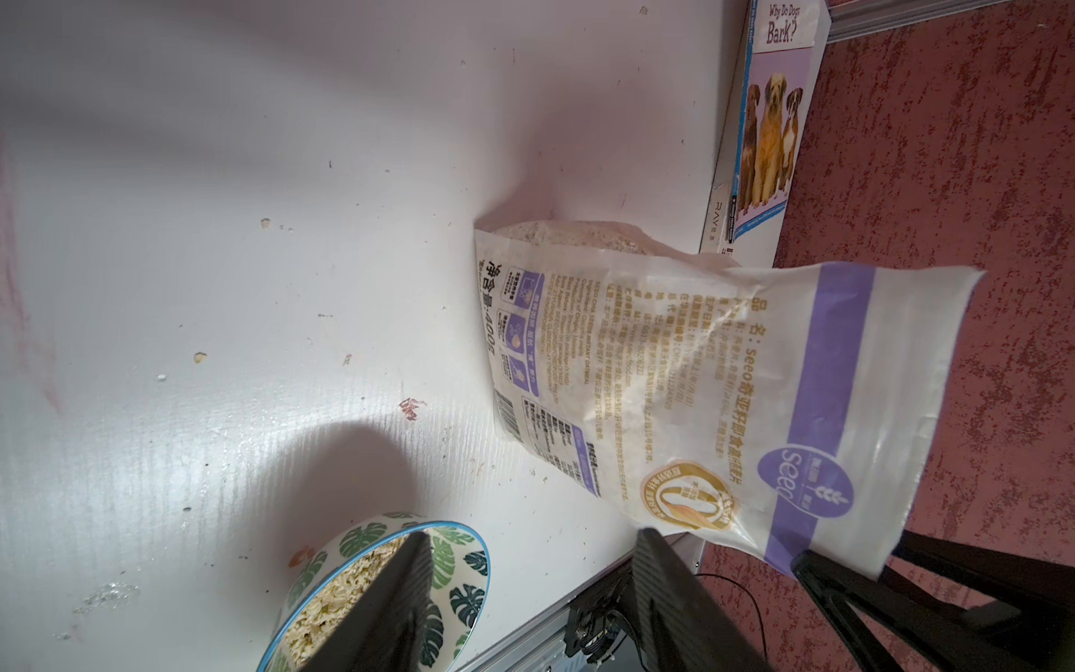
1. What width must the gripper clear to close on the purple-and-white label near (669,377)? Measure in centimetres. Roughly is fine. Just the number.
12
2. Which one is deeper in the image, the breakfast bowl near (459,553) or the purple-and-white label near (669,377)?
breakfast bowl
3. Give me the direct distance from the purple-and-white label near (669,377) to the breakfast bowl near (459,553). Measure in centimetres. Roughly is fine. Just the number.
17
